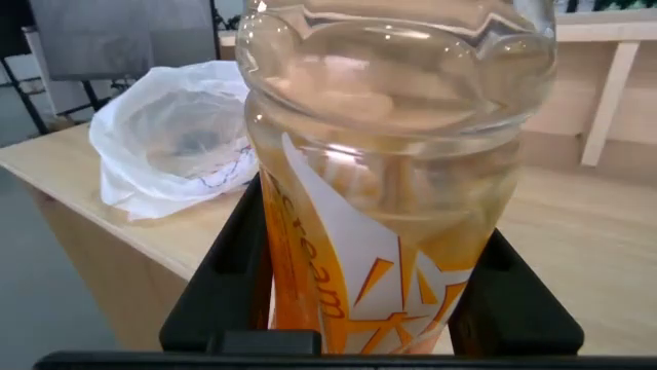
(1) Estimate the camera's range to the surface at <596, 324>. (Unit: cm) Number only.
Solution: 26.4
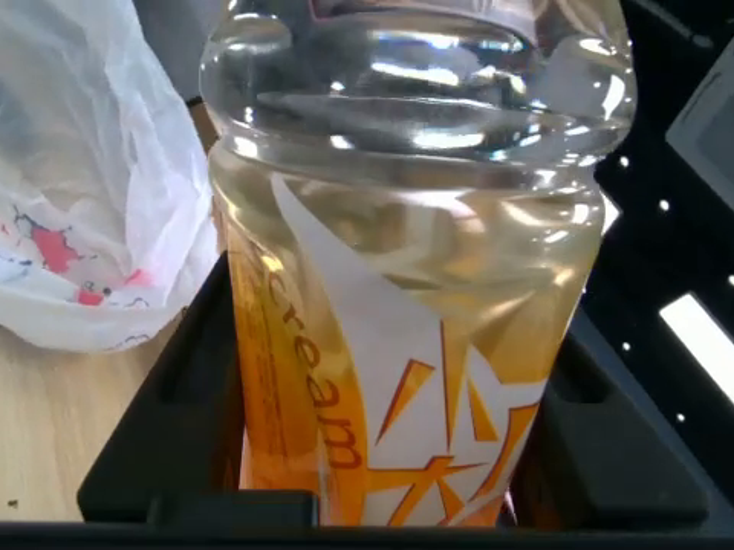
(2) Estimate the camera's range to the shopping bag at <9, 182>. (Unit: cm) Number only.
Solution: 39.8
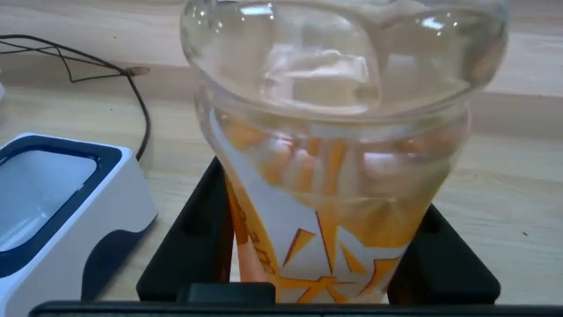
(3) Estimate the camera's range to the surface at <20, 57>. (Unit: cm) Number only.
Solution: 53.2
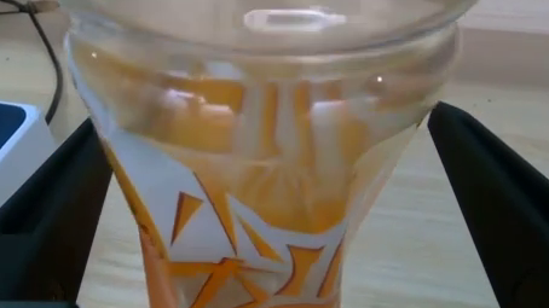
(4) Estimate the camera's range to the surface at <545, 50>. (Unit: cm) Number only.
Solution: 41.9
